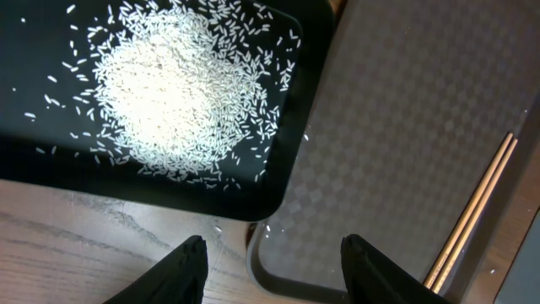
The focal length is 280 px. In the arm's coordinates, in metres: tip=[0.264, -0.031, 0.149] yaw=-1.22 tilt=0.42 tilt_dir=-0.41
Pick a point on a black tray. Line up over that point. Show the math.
Black tray: pixel (32, 56)
Where the gripper would land: (218, 163)
Offset right in the picture ≈ -0.130 m
Offset up in the picture ≈ 0.084 m
Picture right, in the arm's axes = (cos(yaw), sin(yaw)) = (cos(-1.22), sin(-1.22)) = (0.344, -0.939)
Picture up, in the arm's axes = (-sin(yaw), cos(yaw)) = (0.939, 0.344)
Move = offset right * picture right + offset up * picture up = -0.130 * (0.344, -0.939) + 0.084 * (0.939, 0.344) = (0.034, 0.151) m
Target = tip + move = (0.264, -0.031) + (0.034, 0.151) = (0.298, 0.120) m
Distance to move = sqrt(0.034^2 + 0.151^2) = 0.155 m
Already lined up (within 0.02 m)? 0.155 >= 0.02, so no
